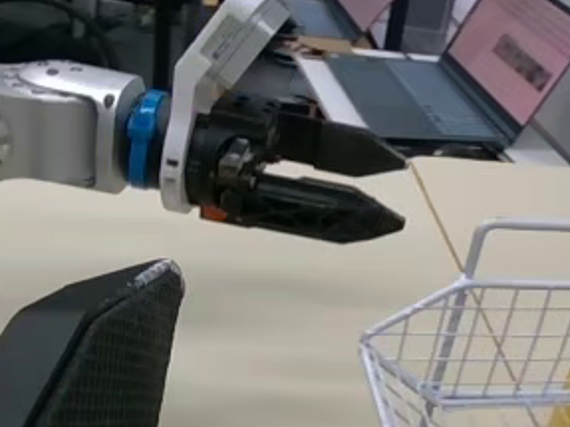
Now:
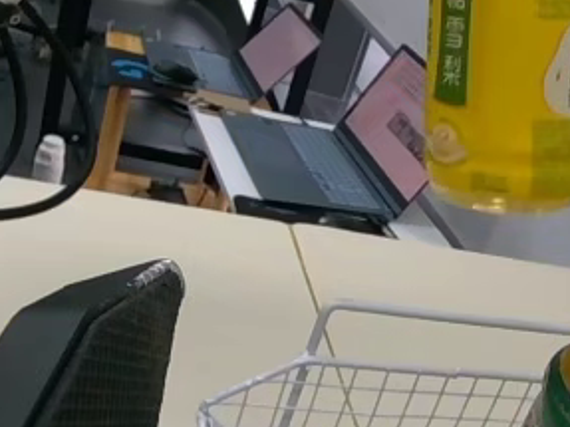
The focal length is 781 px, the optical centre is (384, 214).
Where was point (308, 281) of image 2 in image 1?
[435, 213]
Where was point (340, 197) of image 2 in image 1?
[452, 128]
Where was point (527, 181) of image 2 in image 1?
moved
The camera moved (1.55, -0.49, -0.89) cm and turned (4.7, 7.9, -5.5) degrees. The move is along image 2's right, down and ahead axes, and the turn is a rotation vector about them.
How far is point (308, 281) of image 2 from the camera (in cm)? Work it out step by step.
In image 1: (435, 213)
Lens distortion: small
With the camera's turn undone = (435, 213) rotated by (-4.7, -7.9, 5.5) degrees = (324, 277)
Parallax in x = 324 - 308 = 16 px
Pixels from centre = 324 - 384 = -60 px
Depth = (focal length * move right - pixels from centre * move ahead) / parallax = (781 * 1.55 - (-60) * (-0.89)) / 16 = (1210.55 - 53.4) / 16 = 1157.15 / 16 = 72.3 cm
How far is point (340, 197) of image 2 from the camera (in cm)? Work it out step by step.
In image 1: (452, 128)
Lens distortion: small
With the camera's turn undone = (452, 128) rotated by (-4.7, -7.9, 5.5) degrees = (349, 194)
Parallax in x = 349 - 340 = 9 px, too small to triangulate
Depth by eye ~ 111.1 cm
